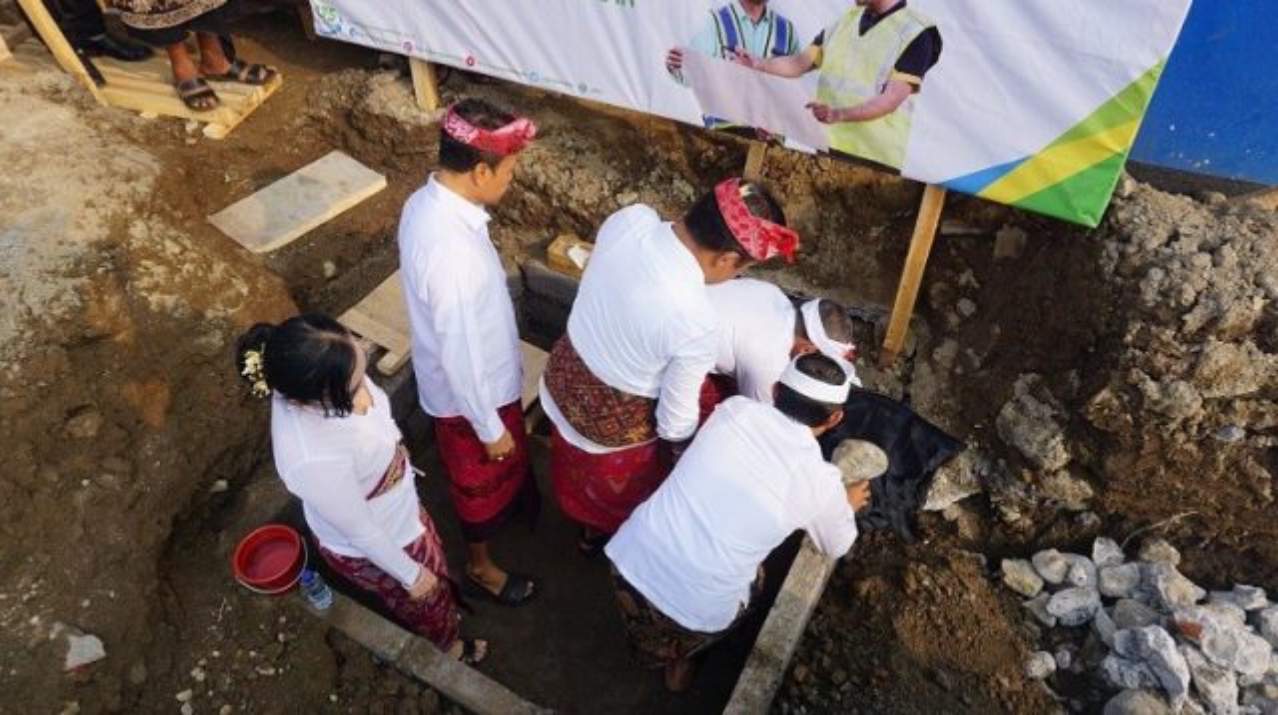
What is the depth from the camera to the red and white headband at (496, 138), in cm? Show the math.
Edge pixels: (442, 126), (534, 139)
Real size across the line of sight ≈ 33.5 cm
Size in pixels = √((534 − 442)² + (139 − 126)²) = 93 px
Focal length ≈ 800 px
Depth = focal length × real size / size in pixels = 800 × 33.5 / 93 = 288.2 cm
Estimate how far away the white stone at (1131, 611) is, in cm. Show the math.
Edge pixels: (1109, 614), (1157, 610)
Real size across the line of sight ≈ 22.3 cm
Size in pixels = √((1157 − 1109)² + (614 − 610)²) = 48 px
Depth = focal length × real size / size in pixels = 800 × 22.3 / 48 = 371.7 cm
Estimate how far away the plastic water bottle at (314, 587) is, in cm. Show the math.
Edge pixels: (301, 571), (329, 609)
Real size across the line of sight ≈ 20.7 cm
Size in pixels = √((329 − 301)² + (609 − 571)²) = 47 px
Depth = focal length × real size / size in pixels = 800 × 20.7 / 47 = 352.3 cm
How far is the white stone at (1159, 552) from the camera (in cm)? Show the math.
Edge pixels: (1138, 550), (1181, 556)
Real size across the line of sight ≈ 21.1 cm
Size in pixels = √((1181 − 1138)² + (556 − 550)²) = 43 px
Depth = focal length × real size / size in pixels = 800 × 21.1 / 43 = 392.6 cm
